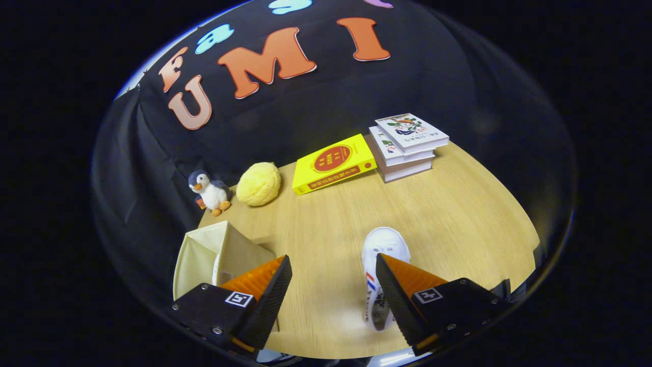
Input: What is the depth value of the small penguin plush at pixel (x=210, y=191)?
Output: about 54.9 cm
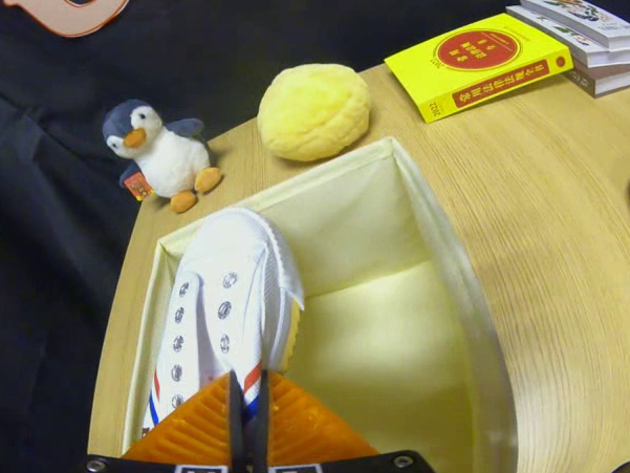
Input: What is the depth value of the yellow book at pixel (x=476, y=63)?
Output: about 39.2 cm
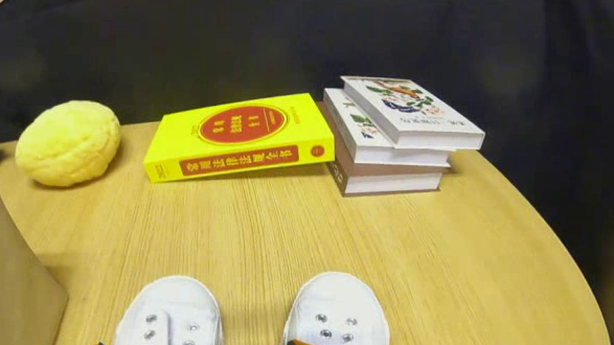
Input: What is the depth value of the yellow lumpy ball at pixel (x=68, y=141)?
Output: about 38.5 cm
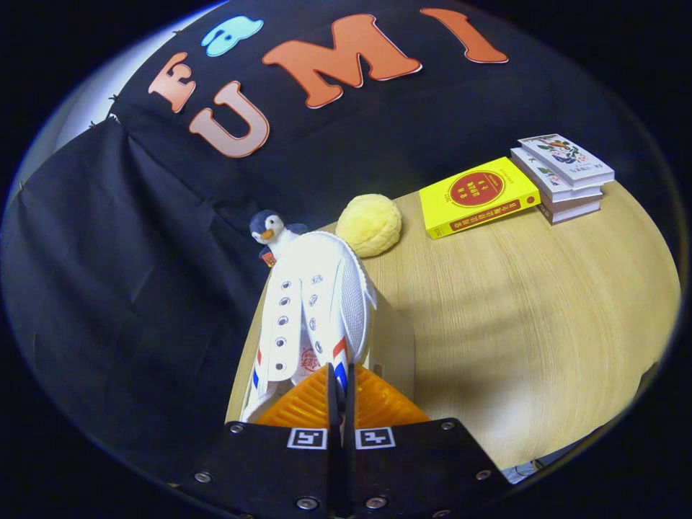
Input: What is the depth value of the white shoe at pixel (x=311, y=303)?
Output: about 16.3 cm
